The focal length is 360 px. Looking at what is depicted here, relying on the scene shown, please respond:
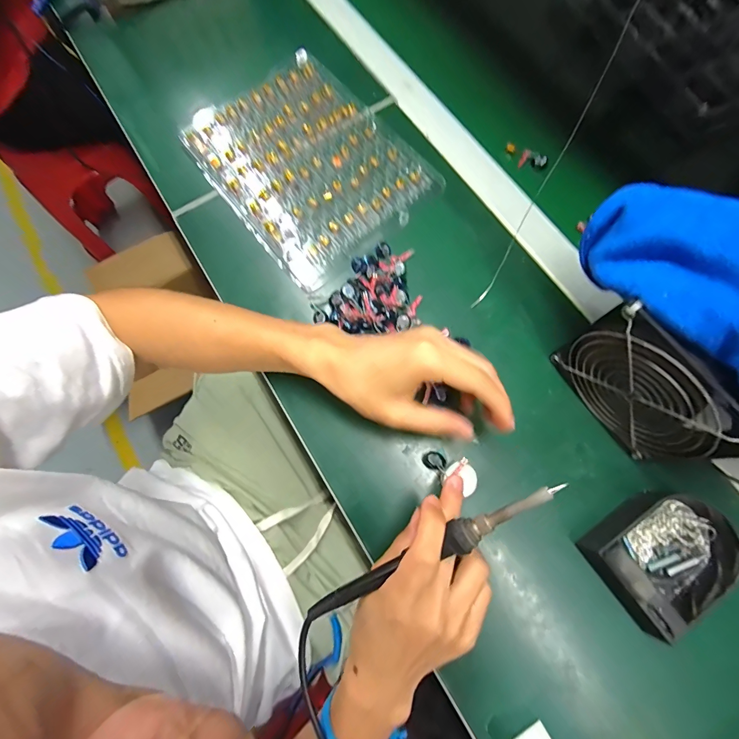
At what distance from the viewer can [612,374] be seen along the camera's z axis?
281mm

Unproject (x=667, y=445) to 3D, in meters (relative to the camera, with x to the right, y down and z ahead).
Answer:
(0.222, 0.057, 0.269)

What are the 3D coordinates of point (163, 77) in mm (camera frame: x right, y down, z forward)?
(-293, -415, 514)

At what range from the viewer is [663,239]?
22.6 cm

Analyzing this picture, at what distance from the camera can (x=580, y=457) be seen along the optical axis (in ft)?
1.06

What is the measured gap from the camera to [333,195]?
0.40 metres

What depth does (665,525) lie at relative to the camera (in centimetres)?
29.4

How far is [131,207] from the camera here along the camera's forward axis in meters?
1.27

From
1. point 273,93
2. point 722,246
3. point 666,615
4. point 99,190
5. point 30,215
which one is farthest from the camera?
point 99,190

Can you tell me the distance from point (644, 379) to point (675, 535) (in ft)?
0.47

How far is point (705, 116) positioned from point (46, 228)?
144.9 centimetres

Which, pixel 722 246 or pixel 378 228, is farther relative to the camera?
pixel 378 228

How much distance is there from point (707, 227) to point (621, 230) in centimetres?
4.9

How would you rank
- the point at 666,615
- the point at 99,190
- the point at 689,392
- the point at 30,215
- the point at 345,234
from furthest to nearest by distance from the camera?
the point at 99,190 > the point at 30,215 > the point at 345,234 > the point at 666,615 > the point at 689,392

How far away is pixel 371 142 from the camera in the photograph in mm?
414

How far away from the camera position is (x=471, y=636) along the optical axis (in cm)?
25.0

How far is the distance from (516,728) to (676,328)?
30.9 centimetres

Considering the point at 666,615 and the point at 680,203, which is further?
the point at 666,615

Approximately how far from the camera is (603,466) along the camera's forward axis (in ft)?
1.05

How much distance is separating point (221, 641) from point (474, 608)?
0.923 feet

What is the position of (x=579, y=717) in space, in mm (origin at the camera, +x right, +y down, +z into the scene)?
(161, 267, 277)

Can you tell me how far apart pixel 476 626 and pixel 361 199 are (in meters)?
0.40

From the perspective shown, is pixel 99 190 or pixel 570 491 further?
pixel 99 190
